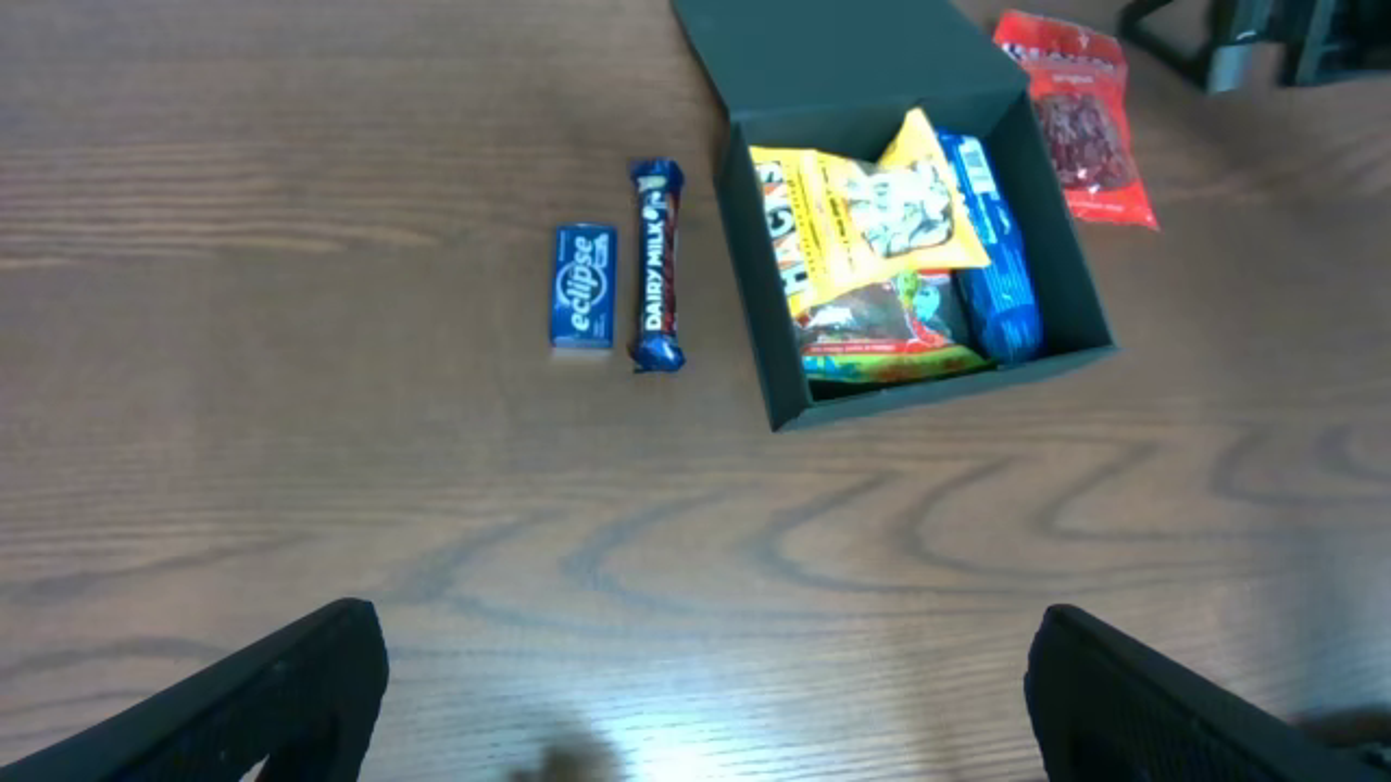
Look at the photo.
> Compared with 3 inches, is the blue packet at (587, 242) wider?
no
> Which direction in the image, down or up, should the blue packet at (587, 242) be moved toward the box at (822, 66)?
up
> Keeping the blue packet at (587, 242) where it is, which way must the box at (822, 66) be moved to reach it, right or left?
left
